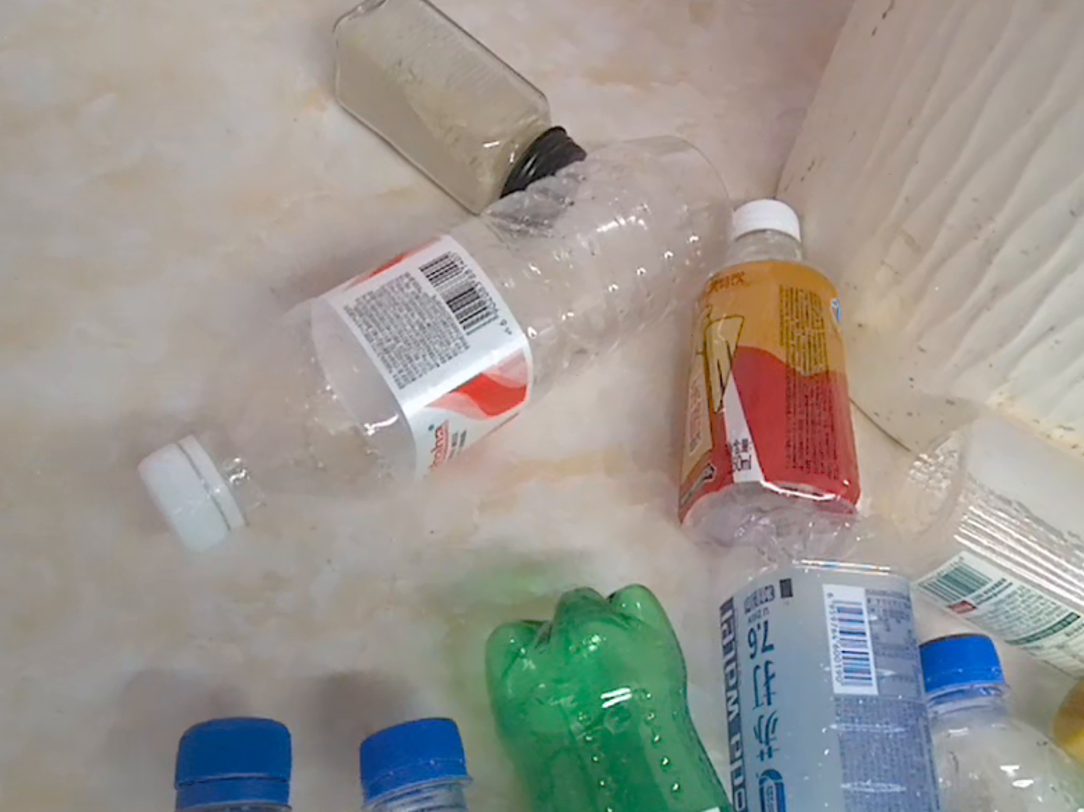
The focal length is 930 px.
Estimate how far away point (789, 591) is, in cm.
29.3
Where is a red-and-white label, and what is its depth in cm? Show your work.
Position in the image: (424, 314)
Endpoints: (385, 379), (511, 312)
Span in the image = √((511 − 385)² + (379 − 312)²) = 143 px
Real span ≈ 4.6 cm
Depth = focal length × real span / span in the image = 930 × 4.6 / 143 = 29.9 cm
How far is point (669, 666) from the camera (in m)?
0.276
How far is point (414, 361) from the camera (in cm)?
28.9
